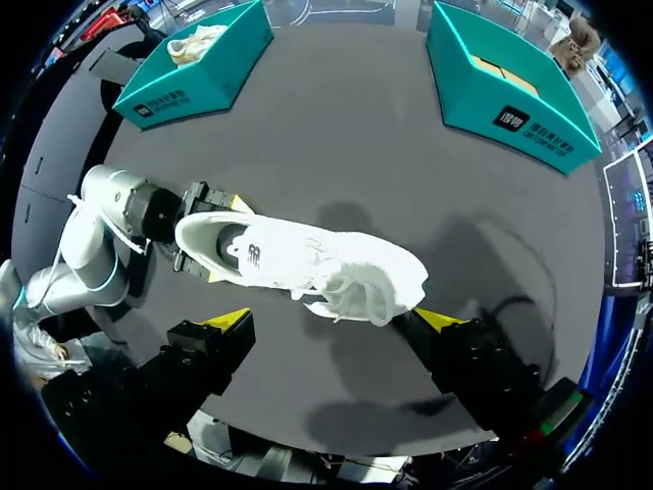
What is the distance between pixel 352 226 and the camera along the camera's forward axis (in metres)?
0.293

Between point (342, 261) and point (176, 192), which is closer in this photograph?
point (342, 261)

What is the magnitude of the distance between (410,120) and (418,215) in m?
0.166

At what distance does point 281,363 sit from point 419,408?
0.768 feet

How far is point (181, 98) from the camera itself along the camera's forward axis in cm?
29.7

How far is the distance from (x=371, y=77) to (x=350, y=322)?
1.407ft

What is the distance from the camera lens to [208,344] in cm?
6.0

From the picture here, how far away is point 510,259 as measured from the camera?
0.258m

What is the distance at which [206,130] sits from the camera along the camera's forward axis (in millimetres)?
352

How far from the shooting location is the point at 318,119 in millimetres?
325

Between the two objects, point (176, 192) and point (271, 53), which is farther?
point (271, 53)

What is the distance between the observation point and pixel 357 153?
309 millimetres

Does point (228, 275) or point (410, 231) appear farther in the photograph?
point (410, 231)

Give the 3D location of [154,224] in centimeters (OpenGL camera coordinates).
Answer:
(-21.5, 1.4, -19.9)

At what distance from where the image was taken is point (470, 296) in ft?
0.853

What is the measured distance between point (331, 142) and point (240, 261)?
225 mm

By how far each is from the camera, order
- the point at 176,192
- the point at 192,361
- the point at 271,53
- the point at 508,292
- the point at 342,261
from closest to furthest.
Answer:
the point at 192,361
the point at 342,261
the point at 508,292
the point at 176,192
the point at 271,53

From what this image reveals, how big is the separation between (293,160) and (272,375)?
13.10 inches

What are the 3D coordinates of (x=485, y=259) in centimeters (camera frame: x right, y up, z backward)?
(23.3, -3.7, -26.5)

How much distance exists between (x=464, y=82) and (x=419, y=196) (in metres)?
0.188

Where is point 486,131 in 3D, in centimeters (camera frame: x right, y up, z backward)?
(27.0, 18.1, -27.2)

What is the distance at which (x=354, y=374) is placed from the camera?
10.30 inches

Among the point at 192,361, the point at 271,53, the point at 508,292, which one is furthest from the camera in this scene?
the point at 271,53
